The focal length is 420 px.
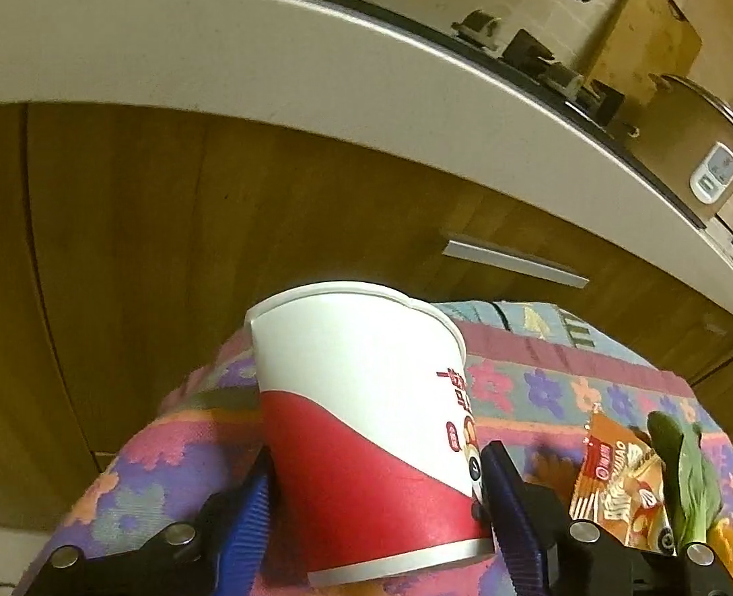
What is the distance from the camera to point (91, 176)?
0.497ft

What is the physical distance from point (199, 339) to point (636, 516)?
10.42 inches

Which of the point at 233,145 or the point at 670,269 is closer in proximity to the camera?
the point at 233,145

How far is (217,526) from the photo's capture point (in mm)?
75

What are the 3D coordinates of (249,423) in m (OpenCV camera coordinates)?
(-0.042, 0.043, 0.136)

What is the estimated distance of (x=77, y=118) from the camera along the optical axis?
0.13 metres

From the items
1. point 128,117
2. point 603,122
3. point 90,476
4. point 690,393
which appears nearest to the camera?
point 128,117

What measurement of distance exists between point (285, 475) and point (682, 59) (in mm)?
1207

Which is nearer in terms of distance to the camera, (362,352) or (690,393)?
(362,352)

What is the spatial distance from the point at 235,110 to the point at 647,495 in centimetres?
23.9

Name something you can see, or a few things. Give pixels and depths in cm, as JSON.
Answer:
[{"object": "white counter", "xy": [182, 44], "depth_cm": 11.7}]

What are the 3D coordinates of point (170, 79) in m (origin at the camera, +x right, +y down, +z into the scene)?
(-0.072, -0.083, 0.126)

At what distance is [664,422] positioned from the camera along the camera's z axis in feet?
0.64

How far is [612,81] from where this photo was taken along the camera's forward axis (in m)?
0.70

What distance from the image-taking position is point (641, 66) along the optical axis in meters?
0.69

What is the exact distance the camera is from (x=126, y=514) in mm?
97

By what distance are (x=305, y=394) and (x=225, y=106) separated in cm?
11.4

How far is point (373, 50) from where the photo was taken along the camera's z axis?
139mm
